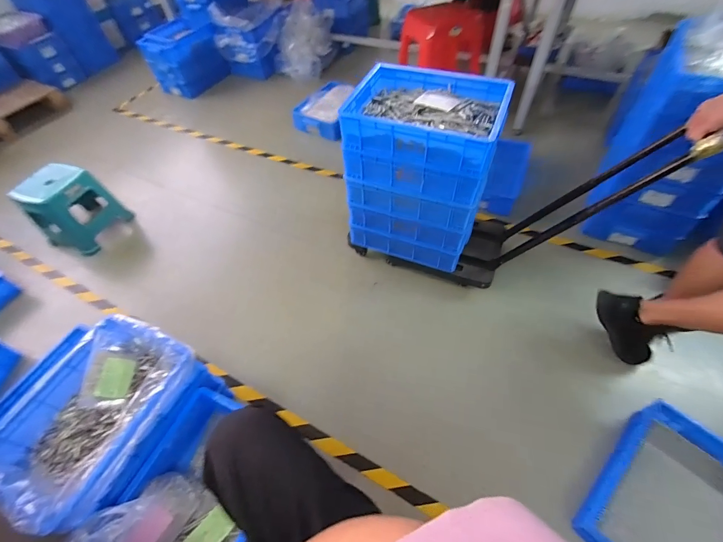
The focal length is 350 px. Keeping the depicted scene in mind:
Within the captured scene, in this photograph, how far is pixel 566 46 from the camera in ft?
5.83

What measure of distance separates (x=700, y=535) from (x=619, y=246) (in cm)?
86.0

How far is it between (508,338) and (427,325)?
10.33 inches

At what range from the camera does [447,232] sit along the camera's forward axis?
1.05 metres

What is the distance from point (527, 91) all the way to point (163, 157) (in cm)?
181.7

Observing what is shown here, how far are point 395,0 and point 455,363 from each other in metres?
2.30

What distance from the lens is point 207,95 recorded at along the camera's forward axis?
207.3cm

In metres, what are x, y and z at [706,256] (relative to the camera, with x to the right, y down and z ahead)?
(0.850, -0.036, 0.854)

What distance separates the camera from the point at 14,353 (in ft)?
3.72

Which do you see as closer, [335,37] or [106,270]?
[106,270]

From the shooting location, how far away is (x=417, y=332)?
118.7 centimetres

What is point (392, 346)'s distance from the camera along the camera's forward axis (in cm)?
118.3

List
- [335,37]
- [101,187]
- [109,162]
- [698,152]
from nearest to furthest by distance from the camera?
[698,152], [101,187], [109,162], [335,37]

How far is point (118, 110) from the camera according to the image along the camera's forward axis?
2.02m

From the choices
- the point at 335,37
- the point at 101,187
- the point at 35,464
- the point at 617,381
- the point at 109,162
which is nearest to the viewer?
the point at 35,464

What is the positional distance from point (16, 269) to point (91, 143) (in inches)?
34.36

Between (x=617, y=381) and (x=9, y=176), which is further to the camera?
(x=9, y=176)

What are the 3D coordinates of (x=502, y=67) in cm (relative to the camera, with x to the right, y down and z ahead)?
(78.7, -113.1, 193.3)

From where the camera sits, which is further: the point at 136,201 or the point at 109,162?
the point at 109,162

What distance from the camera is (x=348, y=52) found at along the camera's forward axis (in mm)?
2222

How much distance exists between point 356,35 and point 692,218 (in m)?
2.06

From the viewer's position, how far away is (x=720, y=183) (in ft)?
3.17

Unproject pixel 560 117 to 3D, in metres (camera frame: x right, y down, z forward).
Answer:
(1.051, -0.807, 1.826)
